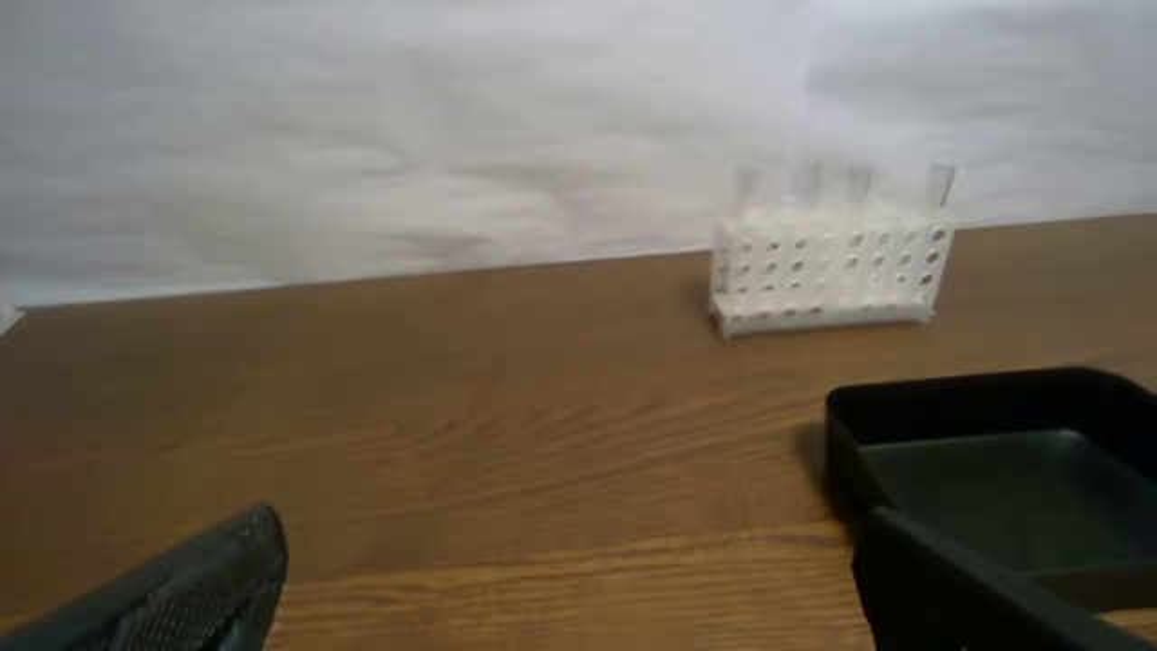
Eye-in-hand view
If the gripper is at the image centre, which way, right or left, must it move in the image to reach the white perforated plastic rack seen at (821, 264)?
right
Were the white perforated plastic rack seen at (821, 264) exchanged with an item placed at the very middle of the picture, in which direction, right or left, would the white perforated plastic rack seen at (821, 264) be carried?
left
